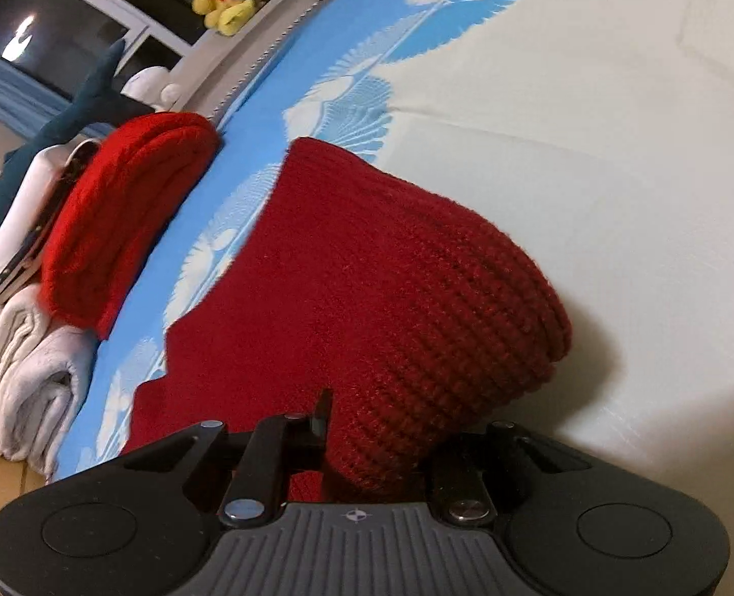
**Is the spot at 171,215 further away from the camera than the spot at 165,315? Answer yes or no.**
Yes

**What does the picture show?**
A black gripper holds a dark red knitted item over a pale surface with a blue patterned border, with folded fabrics and soft toys near a window behind.

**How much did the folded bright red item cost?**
Can't tell from the photo.

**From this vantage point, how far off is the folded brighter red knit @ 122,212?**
721 millimeters

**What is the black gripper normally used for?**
It is used for grasping and moving objects.

